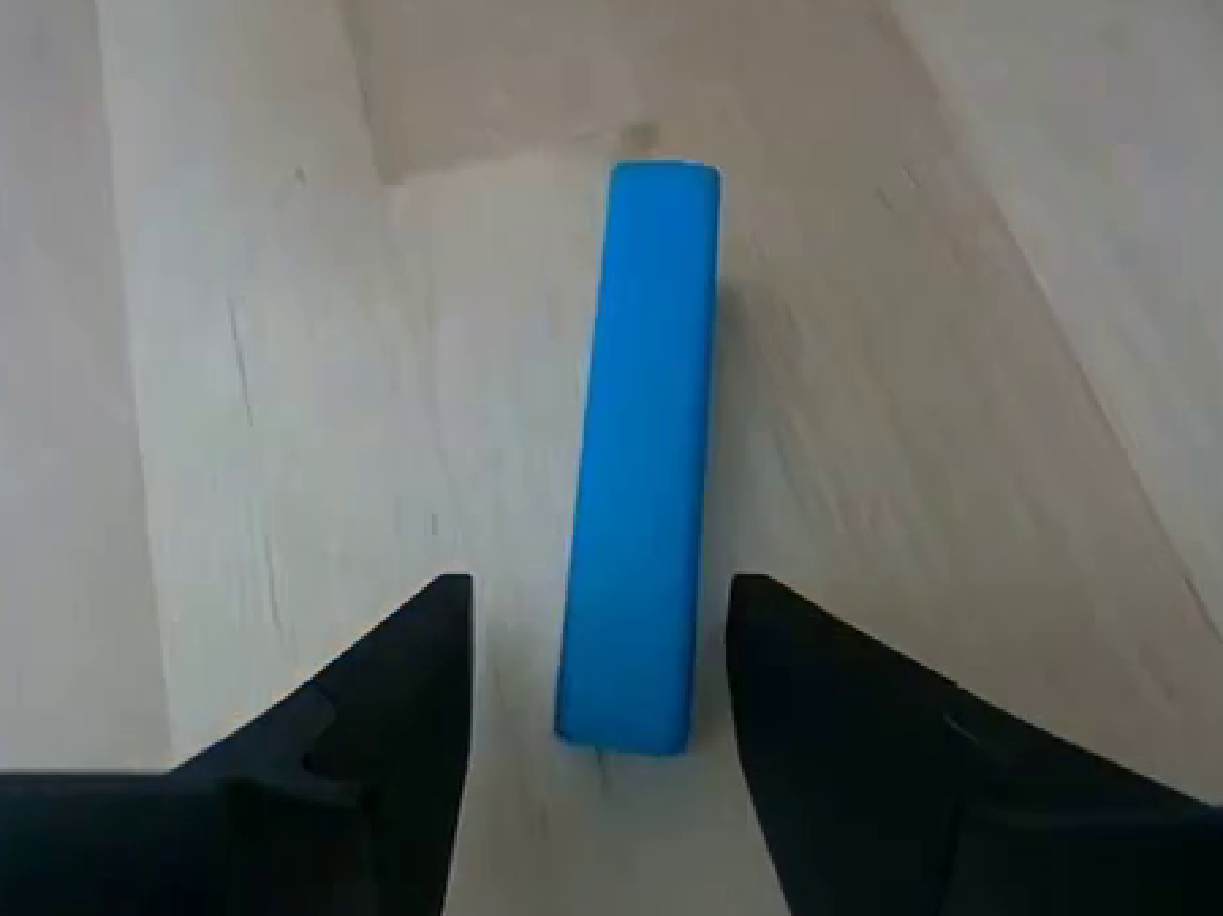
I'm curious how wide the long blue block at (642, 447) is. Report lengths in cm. 1.5 cm
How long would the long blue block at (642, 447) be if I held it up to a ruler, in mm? 75 mm
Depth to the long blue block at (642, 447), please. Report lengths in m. 0.104 m
